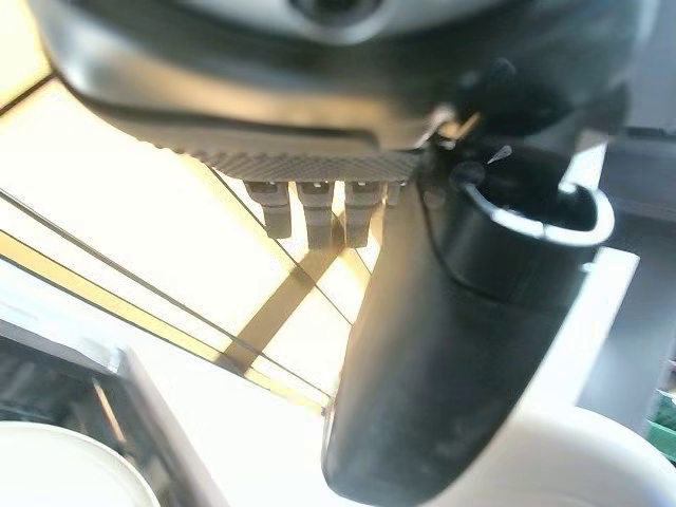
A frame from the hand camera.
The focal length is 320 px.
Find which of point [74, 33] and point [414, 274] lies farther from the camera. point [414, 274]
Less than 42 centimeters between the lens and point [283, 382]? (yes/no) no
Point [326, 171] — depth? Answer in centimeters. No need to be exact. about 8 centimeters
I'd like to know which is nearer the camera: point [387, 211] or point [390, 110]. point [390, 110]
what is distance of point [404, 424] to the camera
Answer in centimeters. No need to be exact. about 8 centimeters
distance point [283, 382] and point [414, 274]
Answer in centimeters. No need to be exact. about 100 centimeters
